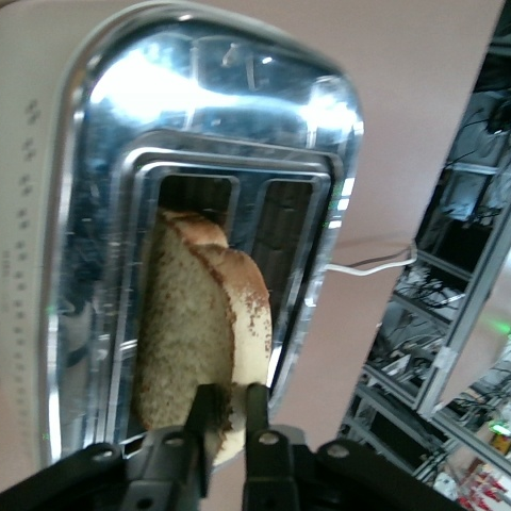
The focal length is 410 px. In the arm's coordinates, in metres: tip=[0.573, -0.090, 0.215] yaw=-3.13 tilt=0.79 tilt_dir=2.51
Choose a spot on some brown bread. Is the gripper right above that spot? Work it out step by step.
Brown bread: pixel (187, 331)
Going straight down, the gripper lands at: (59, 219)
Gap right in the picture ≈ -0.004 m
Gap up in the picture ≈ 0.025 m, after correcting for the viewing angle (in raw pixels, the point is below the landing spot)
Picture right, in the arm's axes = (cos(yaw), sin(yaw)) = (cos(-3.13), sin(-3.13)) = (-1.000, -0.012)
Picture up, in the arm's axes = (-sin(yaw), cos(yaw)) = (0.012, -1.000)
Move = gap right × picture right + gap up × picture up = -0.004 × (-1.000, -0.012) + 0.025 × (0.012, -1.000) = (0.004, -0.025) m
Target = tip + move = (0.573, -0.090) + (0.004, -0.025) = (0.577, -0.115) m
Length of the move = √(0.004² + (-0.025)²) = 0.025 m
Lined up (within 0.02 m)? 0.025 ≥ 0.02, so no
